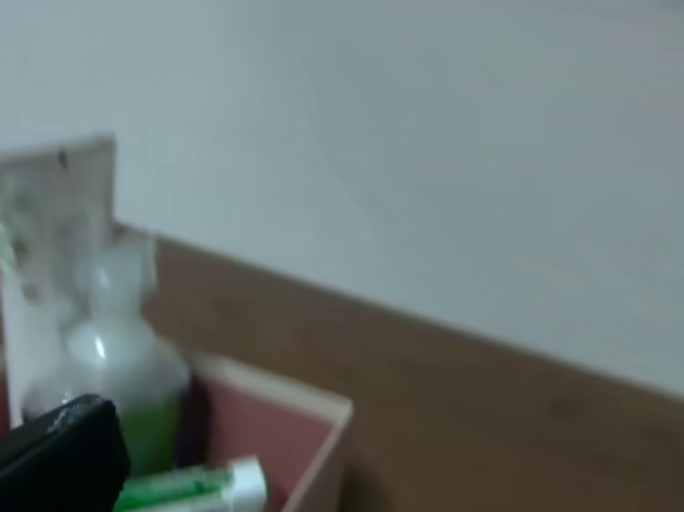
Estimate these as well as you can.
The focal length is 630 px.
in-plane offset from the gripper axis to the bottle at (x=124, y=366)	Left 140 mm / down 116 mm
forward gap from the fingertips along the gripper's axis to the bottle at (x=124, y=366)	173 mm
